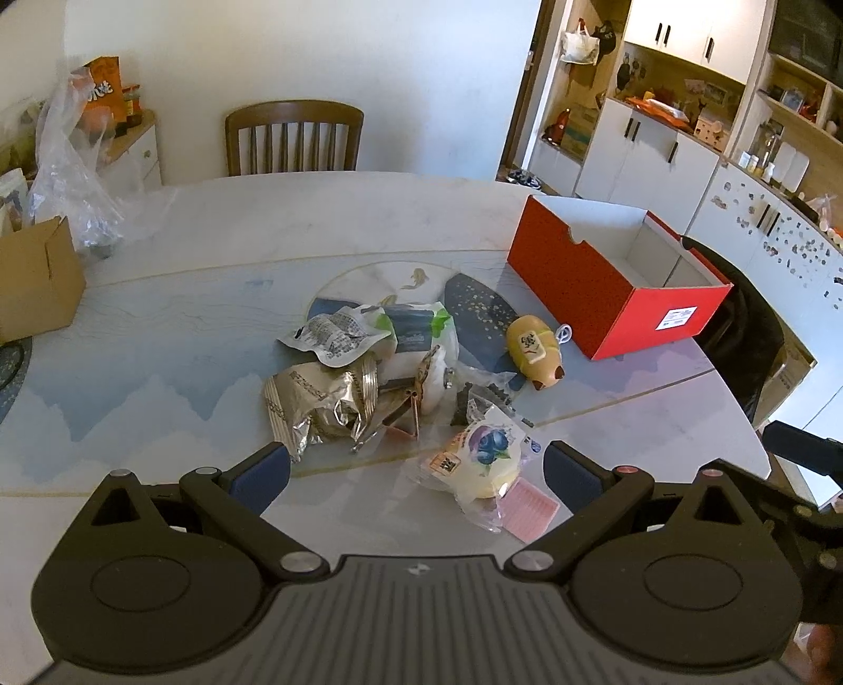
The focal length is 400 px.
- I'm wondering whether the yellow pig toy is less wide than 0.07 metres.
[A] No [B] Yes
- [B]
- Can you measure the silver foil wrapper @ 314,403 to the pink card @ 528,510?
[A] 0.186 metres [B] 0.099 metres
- [A]
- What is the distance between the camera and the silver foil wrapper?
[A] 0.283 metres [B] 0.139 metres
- [A]
